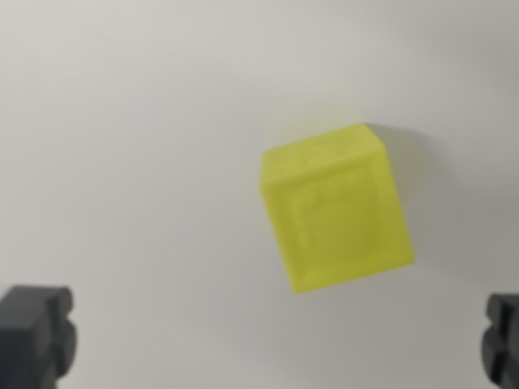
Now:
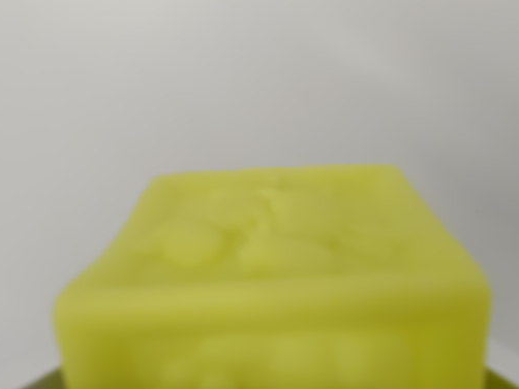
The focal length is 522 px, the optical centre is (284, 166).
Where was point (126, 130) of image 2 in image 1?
[144, 258]
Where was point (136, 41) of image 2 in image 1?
[129, 149]
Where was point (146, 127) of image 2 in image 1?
[167, 248]
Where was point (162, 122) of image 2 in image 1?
[185, 237]
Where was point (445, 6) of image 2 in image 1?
[508, 0]
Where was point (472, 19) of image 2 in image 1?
out of view
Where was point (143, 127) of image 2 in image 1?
[163, 249]
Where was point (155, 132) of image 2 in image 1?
[180, 251]
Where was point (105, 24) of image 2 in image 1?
[86, 139]
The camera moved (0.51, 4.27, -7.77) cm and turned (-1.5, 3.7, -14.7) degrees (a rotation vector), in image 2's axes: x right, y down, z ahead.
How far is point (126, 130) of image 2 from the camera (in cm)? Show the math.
Match in image 1: (144, 258)
Lens distortion: small
Without the rotation = (144, 258) rotated by (1.5, -3.7, 14.7) degrees = (91, 202)
Shift in y = 202 - 130 = 72 px
Pixels from centre = 202 - 166 = 36 px
Depth = (focal length * move down - pixels from centre * move ahead) / shift = (522 * 4.27 - 36 * (-7.77)) / 72 = (2228.94 - (-279.72)) / 72 = 2508.66 / 72 = 34.8 cm
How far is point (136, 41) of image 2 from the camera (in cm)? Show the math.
Match in image 1: (129, 149)
Lens distortion: small
Without the rotation = (129, 149) rotated by (1.5, -3.7, 14.7) degrees = (103, 91)
Shift in y = 91 - 41 = 50 px
Pixels from centre = 91 - 166 = -75 px
Depth = (focal length * move down - pixels from centre * move ahead) / shift = (522 * 4.27 - (-75) * (-7.77)) / 50 = (2228.94 - 582.75) / 50 = 1646.19 / 50 = 32.9 cm
